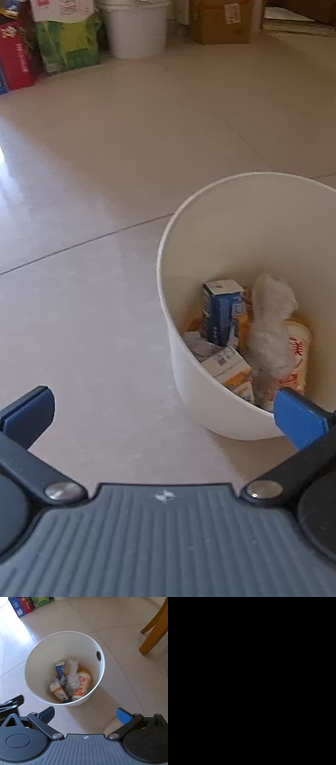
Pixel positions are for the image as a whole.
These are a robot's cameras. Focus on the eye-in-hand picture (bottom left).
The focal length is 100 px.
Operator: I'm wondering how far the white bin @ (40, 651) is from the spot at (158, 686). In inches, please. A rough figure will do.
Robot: About 27 in
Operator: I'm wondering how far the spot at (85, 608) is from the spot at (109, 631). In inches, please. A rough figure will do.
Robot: About 17 in
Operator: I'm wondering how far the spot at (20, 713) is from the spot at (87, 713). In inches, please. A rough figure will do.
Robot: About 16 in
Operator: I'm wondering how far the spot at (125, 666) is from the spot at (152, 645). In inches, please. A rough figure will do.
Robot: About 9 in
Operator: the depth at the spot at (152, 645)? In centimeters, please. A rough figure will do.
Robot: About 45 cm
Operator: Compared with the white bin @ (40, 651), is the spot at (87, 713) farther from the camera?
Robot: Yep
